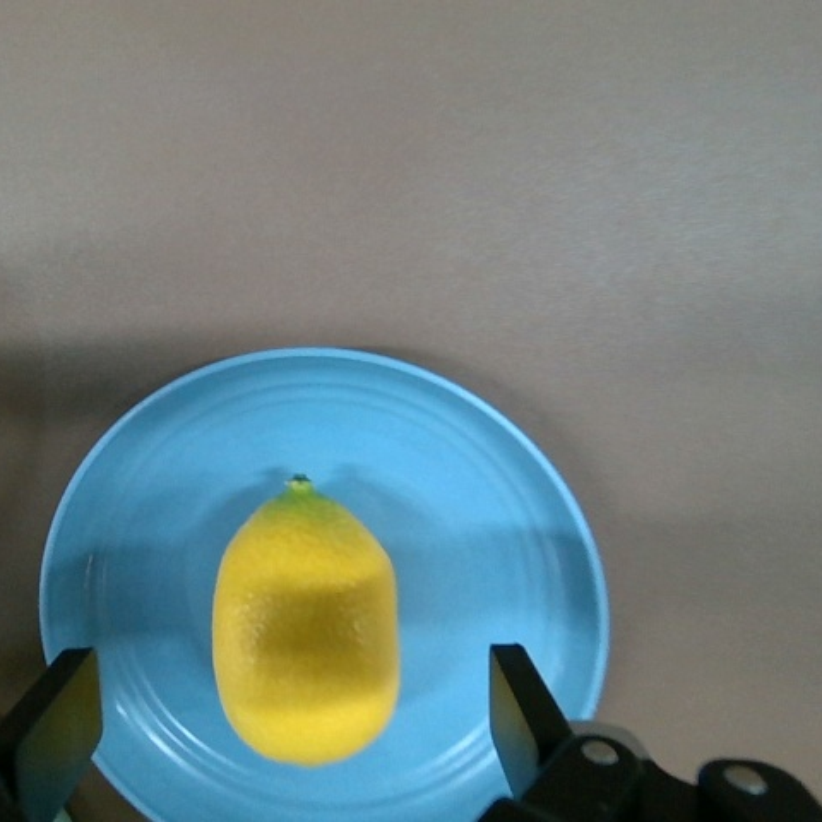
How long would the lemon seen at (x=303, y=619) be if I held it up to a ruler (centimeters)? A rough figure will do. 9 centimeters, roughly.
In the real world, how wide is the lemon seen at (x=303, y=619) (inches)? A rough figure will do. About 2 inches.
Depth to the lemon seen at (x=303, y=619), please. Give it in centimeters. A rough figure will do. I'd say 19 centimeters.
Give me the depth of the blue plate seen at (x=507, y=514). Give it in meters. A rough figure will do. Depth: 0.23 meters.
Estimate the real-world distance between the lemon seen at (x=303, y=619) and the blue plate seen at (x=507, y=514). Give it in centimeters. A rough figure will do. Around 8 centimeters.
